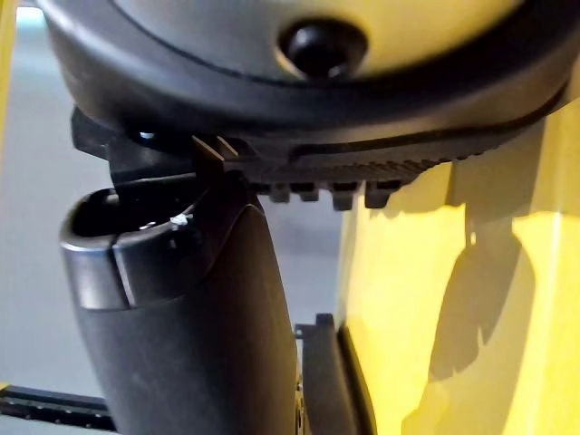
<question>From the camera's point of view, which is nearer: the spot at pixel (477, 349) or the spot at pixel (220, 86)?</question>
<answer>the spot at pixel (220, 86)</answer>
<question>Give an estimate of the distance between the spot at pixel (466, 167) and the spot at pixel (224, 132). Use cm.</question>
<answer>9.4 centimetres</answer>
<question>Depth of the spot at pixel (224, 132) from the viewer? Use cm.</question>
<answer>6.3 centimetres</answer>
